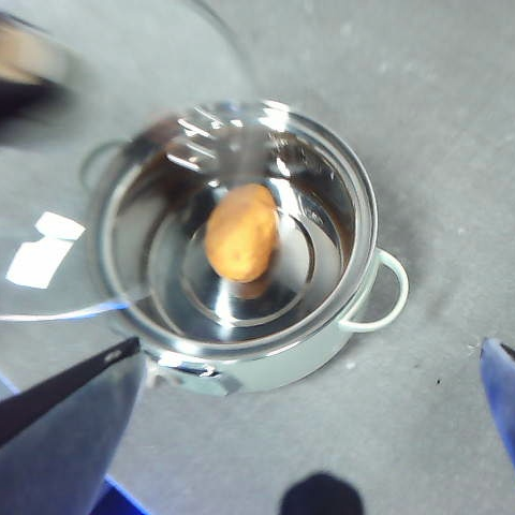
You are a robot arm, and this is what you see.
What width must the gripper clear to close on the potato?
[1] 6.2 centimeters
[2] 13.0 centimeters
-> 1
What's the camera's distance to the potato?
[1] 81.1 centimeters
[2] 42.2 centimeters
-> 2
